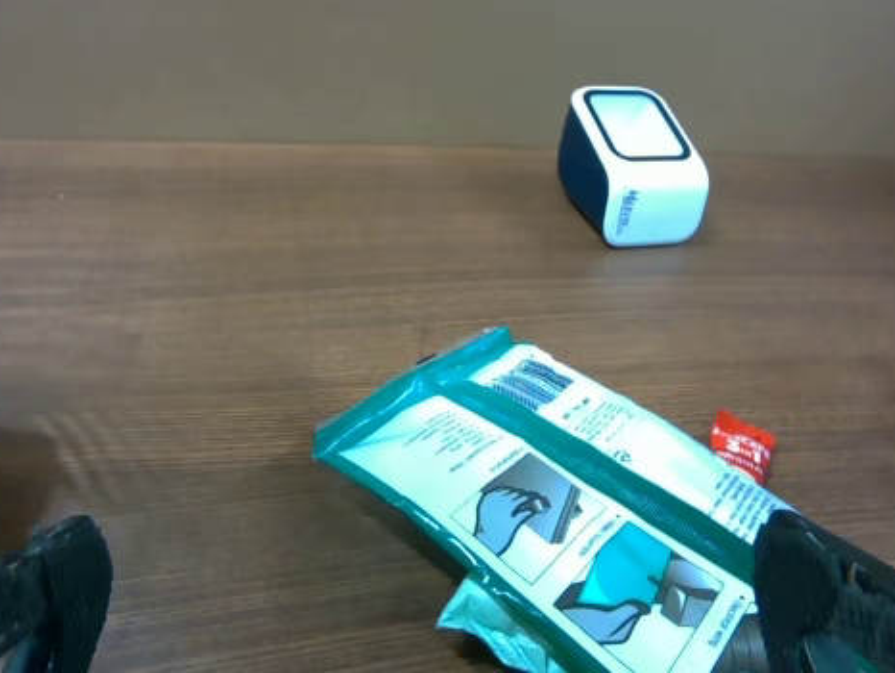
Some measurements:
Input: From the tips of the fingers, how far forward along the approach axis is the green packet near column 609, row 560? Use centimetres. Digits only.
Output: 9.1
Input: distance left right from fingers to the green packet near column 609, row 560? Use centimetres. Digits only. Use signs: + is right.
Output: 6.2
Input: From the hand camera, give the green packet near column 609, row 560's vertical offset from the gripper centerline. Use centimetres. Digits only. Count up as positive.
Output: -9.8
